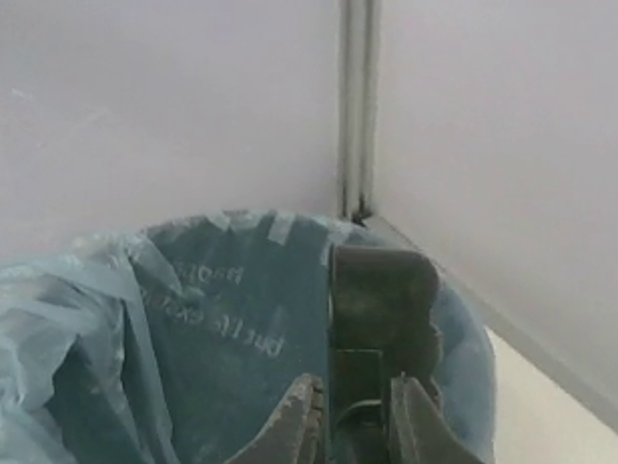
A string stretched from the point at (x=512, y=298) to the point at (x=336, y=31) would measure 322 millimeters.
Depth-wise, of the point at (x=512, y=298) and the point at (x=217, y=286), the nearer is the point at (x=217, y=286).
The point at (x=336, y=31) sits 806 millimeters from the camera.
As far as I can tell, the point at (x=143, y=213) is 777 millimeters from the camera.
The range from the camera to the point at (x=476, y=117) is 720 millimeters.
